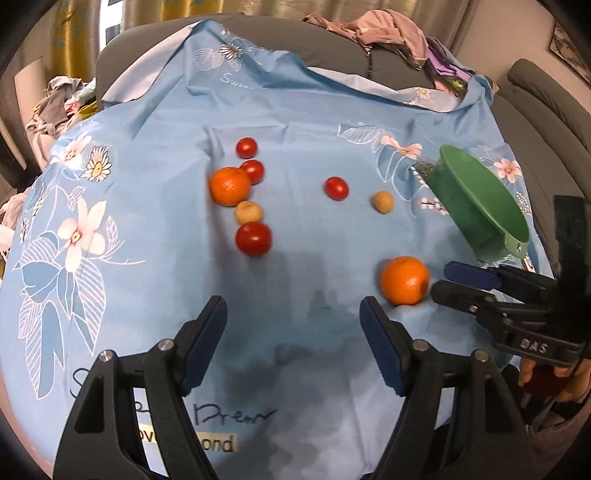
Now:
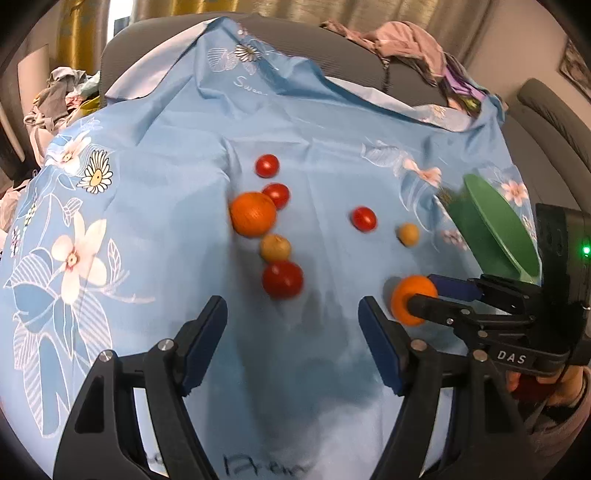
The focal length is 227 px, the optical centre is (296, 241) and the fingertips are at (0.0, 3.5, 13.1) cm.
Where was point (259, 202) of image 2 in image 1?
[233, 174]
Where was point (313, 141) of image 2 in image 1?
[290, 124]
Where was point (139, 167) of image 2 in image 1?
[134, 157]
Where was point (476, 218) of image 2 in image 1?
[455, 187]
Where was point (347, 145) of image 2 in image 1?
[324, 126]
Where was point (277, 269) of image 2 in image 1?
[248, 229]
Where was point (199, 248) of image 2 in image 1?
[184, 220]
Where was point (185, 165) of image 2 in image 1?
[173, 152]
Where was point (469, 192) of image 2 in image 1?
[445, 162]
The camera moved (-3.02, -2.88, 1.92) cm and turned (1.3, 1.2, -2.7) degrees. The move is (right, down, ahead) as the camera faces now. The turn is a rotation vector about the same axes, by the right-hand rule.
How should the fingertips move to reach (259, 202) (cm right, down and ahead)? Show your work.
Match in image 1: (233, 174)
Lens distortion: too large to triangulate
Estimated depth ~ 18.6 cm
Right of the camera = (x - centre x) * depth / focal length = (259 - 296) * 18.6 / 227 = -3.0 cm
Down from the camera = (y - centre y) * depth / focal length = (202 - 241) * 18.6 / 227 = -3.2 cm
Offset = (right, down, depth) - fingertips = (-3.0, -3.2, 18.6) - (0.0, 3.5, 13.1) = (-3.0, -6.7, 5.5) cm
Between the fingers? no
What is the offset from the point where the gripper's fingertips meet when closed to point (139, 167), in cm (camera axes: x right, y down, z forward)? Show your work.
Match in image 1: (134, 157)
Lens distortion: too large to triangulate
Estimated depth ~ 19.2 cm
Right of the camera ~ -16.9 cm
Down from the camera ~ -8.0 cm
Offset = (right, down, depth) - fingertips = (-16.9, -8.0, 19.2) - (0.0, 3.5, 13.1) = (-16.9, -11.5, 6.1) cm
Between the fingers? no
